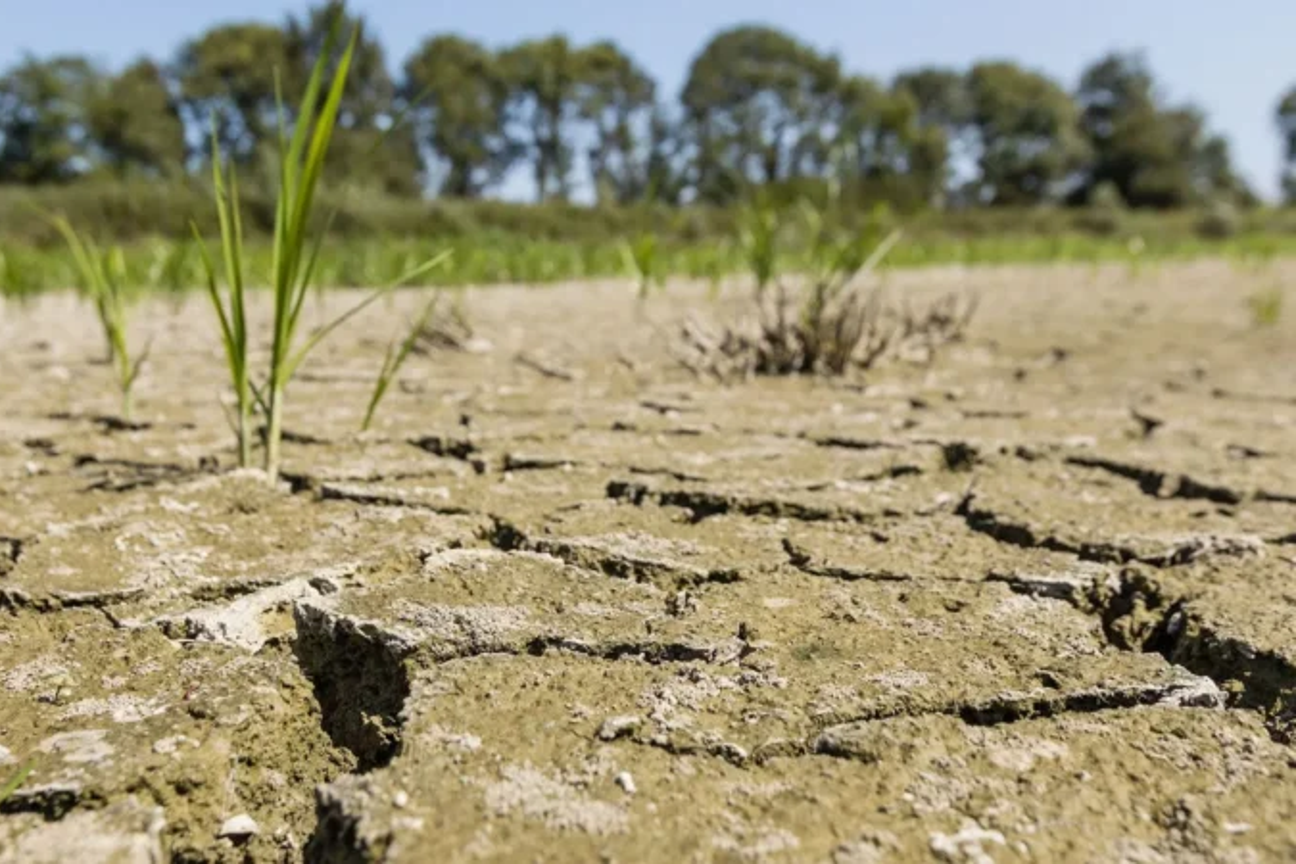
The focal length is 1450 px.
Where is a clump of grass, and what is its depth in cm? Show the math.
Location: (283, 258)
Opposite edges: (244, 465), (333, 16)
Size in pixels = sqrt((333 - 244)^2 + (465 - 16)^2) = 458 px
Actual size: about 30.9 cm
Distance = focal length * actual size / size in pixels = 1450 * 30.9 / 458 = 97.8 cm
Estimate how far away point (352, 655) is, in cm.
82.1
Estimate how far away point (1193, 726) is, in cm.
74.1
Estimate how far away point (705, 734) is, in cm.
73.5
